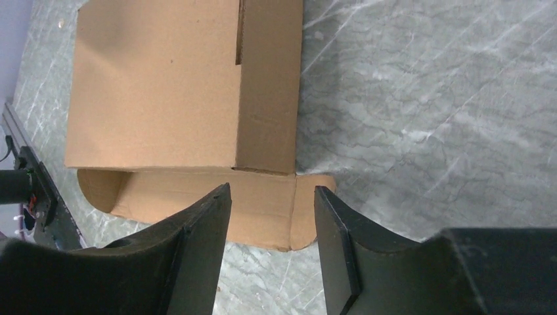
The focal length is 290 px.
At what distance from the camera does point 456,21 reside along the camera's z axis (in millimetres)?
168

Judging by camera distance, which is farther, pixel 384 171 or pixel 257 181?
pixel 257 181

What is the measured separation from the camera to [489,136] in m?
0.16

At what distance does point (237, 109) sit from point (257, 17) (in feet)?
0.20

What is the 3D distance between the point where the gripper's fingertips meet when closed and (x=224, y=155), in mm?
38

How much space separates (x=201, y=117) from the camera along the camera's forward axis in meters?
0.18

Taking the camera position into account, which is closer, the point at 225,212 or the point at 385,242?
the point at 385,242

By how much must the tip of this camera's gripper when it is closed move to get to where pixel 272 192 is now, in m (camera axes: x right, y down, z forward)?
(-0.003, 0.010, 0.078)

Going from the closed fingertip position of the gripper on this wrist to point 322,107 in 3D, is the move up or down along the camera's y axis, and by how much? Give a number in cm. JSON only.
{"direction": "up", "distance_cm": 5.5}

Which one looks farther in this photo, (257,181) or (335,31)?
(257,181)

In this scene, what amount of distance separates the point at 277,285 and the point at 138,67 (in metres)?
0.21

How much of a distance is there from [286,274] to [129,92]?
196 mm

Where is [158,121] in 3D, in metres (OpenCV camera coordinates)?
(-0.091, -0.026, 0.206)

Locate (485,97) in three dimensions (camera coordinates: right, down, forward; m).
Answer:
(0.113, -0.033, 0.158)

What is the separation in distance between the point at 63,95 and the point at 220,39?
1.528ft

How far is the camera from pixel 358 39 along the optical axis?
200 mm

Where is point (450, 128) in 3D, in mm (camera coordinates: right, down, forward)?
(99, -16, 167)

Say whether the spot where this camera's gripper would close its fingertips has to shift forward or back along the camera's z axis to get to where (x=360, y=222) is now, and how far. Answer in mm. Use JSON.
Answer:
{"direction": "back", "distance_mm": 58}

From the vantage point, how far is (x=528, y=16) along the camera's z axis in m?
0.15

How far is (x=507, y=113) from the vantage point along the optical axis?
15.3 cm

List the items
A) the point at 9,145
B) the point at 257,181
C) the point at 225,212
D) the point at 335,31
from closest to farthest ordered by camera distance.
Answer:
1. the point at 225,212
2. the point at 335,31
3. the point at 257,181
4. the point at 9,145

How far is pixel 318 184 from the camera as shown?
8.28 inches

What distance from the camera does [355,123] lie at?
7.85 inches

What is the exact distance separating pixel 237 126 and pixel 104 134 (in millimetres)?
166

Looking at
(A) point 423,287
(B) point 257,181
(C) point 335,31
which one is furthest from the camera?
(B) point 257,181

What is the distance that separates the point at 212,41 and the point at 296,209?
13.1cm

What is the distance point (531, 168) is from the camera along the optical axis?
0.481 ft
